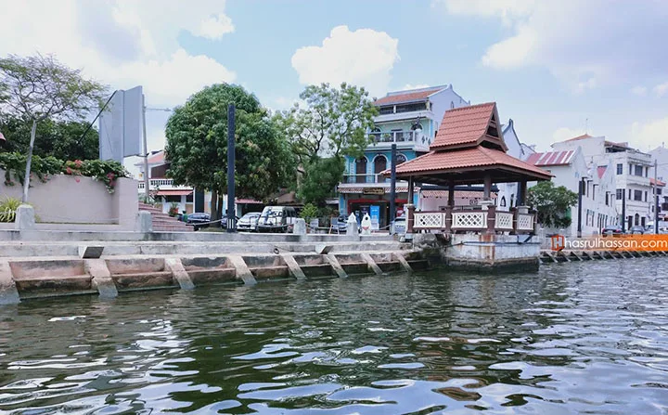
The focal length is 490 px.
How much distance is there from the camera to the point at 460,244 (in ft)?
58.9

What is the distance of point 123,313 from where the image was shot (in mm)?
8156

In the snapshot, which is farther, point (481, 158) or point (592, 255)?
point (592, 255)

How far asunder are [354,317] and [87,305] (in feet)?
15.5

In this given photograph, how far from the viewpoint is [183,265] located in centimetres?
1148

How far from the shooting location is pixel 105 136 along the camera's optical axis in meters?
20.8

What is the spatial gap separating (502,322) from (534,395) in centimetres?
375

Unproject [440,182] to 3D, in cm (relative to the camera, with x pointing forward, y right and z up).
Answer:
(2236, 484, 114)

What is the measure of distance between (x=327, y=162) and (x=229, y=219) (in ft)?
64.8

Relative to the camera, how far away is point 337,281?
13.5 metres

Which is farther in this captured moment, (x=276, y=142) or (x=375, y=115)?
(x=375, y=115)

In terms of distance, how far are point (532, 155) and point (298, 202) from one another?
22999mm

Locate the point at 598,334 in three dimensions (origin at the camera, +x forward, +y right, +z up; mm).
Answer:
(7281, 3933, -1888)

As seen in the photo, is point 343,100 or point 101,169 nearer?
point 101,169

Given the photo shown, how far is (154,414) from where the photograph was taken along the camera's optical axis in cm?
388

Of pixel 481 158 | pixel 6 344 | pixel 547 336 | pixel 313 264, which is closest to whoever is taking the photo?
pixel 6 344

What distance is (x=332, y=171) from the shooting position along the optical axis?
3466 cm

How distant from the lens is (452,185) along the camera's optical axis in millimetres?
21062

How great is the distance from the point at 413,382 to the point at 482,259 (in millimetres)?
13203

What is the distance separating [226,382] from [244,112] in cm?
2412

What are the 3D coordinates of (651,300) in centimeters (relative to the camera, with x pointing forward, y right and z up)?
(1130, 732, -214)

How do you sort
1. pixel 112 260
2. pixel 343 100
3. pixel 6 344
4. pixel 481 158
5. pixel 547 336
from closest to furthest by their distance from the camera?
pixel 6 344 < pixel 547 336 < pixel 112 260 < pixel 481 158 < pixel 343 100

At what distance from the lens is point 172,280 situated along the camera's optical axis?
1106cm
